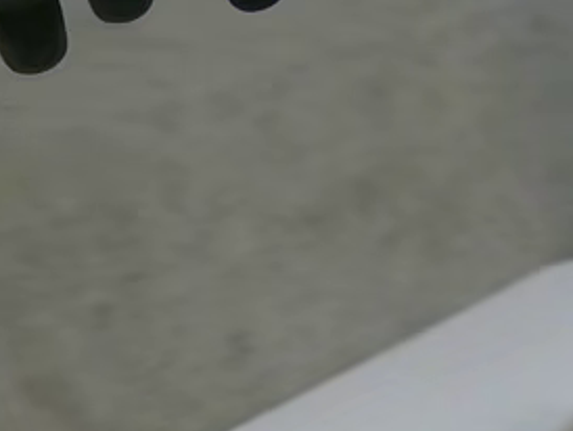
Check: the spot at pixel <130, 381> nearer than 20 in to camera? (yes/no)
No.
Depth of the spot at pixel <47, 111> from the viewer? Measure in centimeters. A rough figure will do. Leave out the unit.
67
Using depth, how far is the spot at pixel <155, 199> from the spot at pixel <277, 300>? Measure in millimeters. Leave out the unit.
152
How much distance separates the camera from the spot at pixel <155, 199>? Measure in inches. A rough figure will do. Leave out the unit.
28
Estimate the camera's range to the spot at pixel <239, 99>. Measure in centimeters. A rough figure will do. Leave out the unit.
76
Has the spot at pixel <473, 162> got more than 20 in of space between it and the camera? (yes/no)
Yes.
